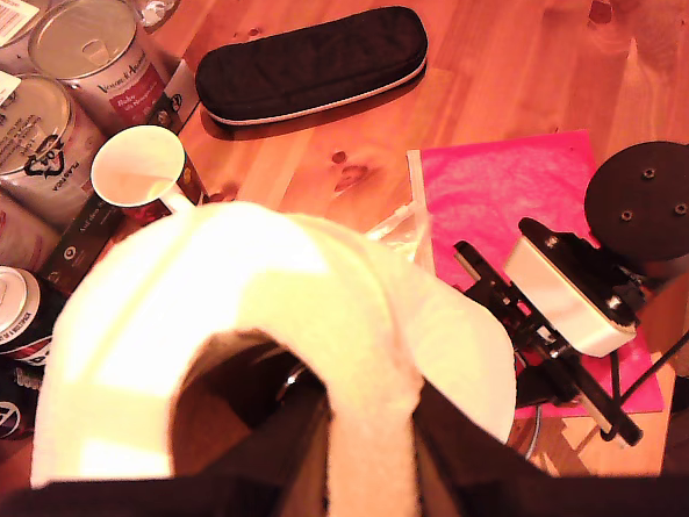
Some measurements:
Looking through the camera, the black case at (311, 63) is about 52.6 cm away.
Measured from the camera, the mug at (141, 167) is 47.2 cm away.
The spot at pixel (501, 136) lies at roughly 51.5 cm from the camera.
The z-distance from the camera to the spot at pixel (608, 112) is 51.0 cm.
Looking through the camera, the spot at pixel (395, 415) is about 9.2 cm away.
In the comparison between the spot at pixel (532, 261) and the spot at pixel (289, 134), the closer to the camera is the spot at pixel (532, 261).
